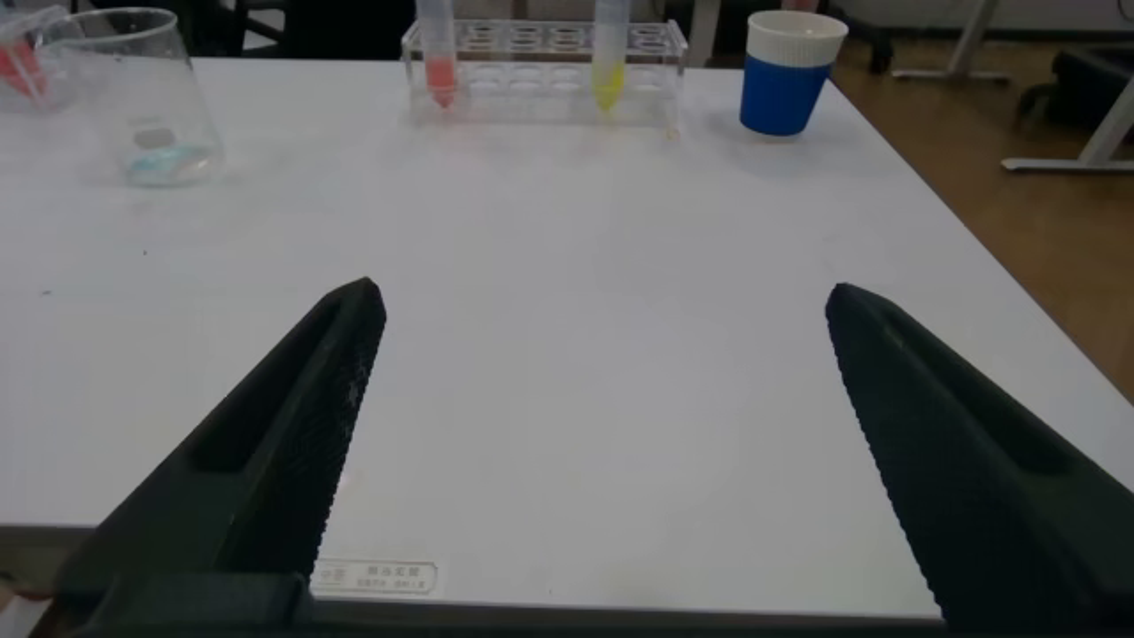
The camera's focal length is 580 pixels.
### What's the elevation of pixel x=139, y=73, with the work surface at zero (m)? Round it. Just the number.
0.08

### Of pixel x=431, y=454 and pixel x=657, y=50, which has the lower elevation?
pixel x=431, y=454

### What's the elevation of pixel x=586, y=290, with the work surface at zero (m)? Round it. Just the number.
0.00

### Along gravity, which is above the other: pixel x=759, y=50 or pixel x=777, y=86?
pixel x=759, y=50

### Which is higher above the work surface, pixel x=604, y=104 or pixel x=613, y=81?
pixel x=613, y=81

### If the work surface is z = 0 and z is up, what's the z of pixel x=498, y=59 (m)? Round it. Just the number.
0.05

